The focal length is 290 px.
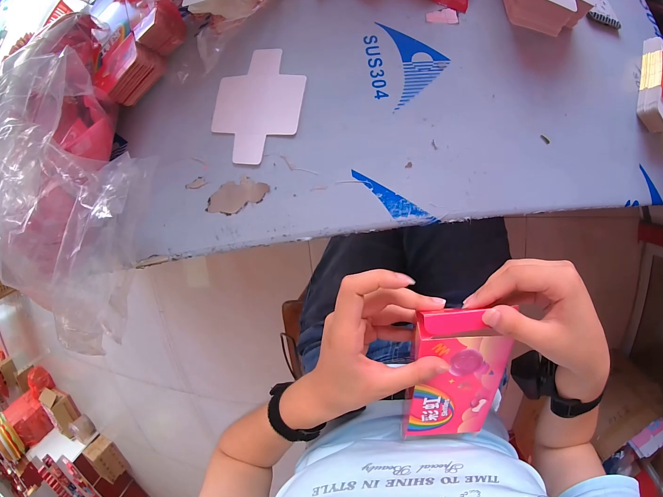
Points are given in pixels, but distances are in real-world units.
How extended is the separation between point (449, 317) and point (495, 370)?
67 mm

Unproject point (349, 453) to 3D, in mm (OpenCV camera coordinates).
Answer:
(12, 178, 204)

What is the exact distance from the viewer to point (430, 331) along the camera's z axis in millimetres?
176

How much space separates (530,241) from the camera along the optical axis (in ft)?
2.895

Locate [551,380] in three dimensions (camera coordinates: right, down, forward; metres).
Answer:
(0.207, 0.126, 0.193)

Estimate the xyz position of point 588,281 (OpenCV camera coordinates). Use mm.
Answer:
(1114, 132, 876)

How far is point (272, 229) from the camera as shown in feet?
0.932

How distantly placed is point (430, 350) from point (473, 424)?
0.354 feet

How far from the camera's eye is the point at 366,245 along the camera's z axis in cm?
40.6

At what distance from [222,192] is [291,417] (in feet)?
0.752

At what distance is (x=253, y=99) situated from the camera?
25.5 cm

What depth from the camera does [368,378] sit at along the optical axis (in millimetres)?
181

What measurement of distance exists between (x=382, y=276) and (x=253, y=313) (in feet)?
3.057

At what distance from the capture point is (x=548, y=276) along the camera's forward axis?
14.2 cm

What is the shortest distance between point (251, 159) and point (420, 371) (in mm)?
239

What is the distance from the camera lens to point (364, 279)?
0.175m

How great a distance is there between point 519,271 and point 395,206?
0.442ft

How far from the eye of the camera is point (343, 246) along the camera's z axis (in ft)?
1.409
